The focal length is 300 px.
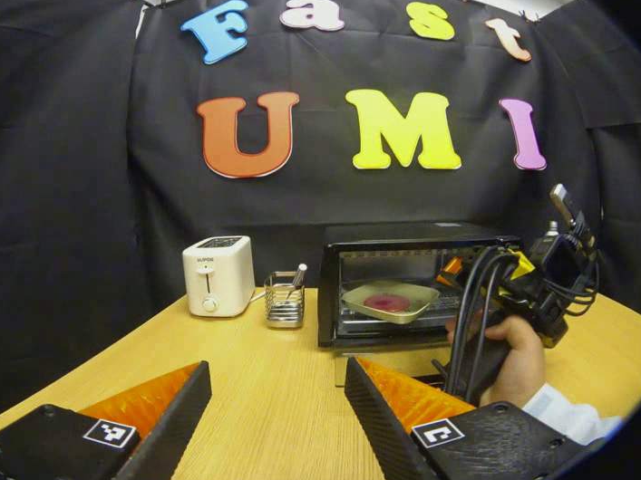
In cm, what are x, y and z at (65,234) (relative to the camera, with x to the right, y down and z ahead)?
(-60.3, -1.7, 49.5)

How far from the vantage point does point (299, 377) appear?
13.22 inches

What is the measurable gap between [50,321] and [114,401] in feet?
2.233

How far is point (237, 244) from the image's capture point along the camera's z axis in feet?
1.771

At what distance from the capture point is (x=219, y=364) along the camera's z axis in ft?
1.161

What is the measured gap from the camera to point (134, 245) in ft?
2.304

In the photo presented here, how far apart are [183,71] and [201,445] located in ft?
3.300

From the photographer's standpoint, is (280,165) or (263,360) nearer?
(263,360)

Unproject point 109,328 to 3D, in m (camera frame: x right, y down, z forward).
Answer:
(-0.572, 0.282, 0.607)

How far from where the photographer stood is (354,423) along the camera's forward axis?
0.808ft

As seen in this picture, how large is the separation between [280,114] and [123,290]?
0.718m

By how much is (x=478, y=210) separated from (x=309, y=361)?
0.685 metres

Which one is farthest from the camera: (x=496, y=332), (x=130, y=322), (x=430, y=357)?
(x=130, y=322)

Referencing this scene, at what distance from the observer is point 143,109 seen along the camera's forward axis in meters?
0.668

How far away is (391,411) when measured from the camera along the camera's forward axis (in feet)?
0.293

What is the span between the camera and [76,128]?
1.582 feet

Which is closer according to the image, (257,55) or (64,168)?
(64,168)

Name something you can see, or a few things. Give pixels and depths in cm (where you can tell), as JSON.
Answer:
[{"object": "black electric oven", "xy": [412, 246], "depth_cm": 37.7}, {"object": "wire utensil holder", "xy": [284, 311]}, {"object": "pale plate", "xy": [392, 302], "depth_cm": 45.1}, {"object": "white toaster", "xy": [218, 274], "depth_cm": 50.0}]
